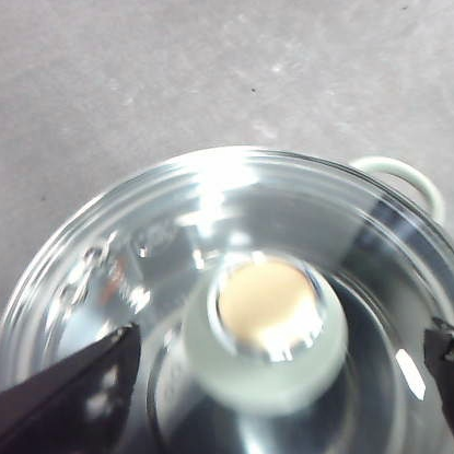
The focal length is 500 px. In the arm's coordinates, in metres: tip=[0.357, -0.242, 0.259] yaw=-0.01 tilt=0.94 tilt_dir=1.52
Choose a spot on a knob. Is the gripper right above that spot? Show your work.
Knob: pixel (266, 330)
Spot straight below the gripper: (275, 412)
Gap right in the picture ≈ -0.005 m
Gap up in the picture ≈ 0.023 m
Picture right, in the arm's axes = (cos(yaw), sin(yaw)) = (cos(-0.01), sin(-0.01)) = (1.000, -0.010)
Picture up, in the arm's axes = (-sin(yaw), cos(yaw)) = (0.010, 1.000)
Move = gap right · picture right + gap up · picture up = -0.005 · (1.000, -0.010) + 0.023 · (0.010, 1.000) = (-0.005, 0.023) m
Target = tip + move = (0.357, -0.242) + (-0.005, 0.023) = (0.352, -0.219) m
Distance to move = √((-0.005)² + 0.023²) = 0.024 m
Lined up (within 0.02 m)? 0.024 ≥ 0.02, so no
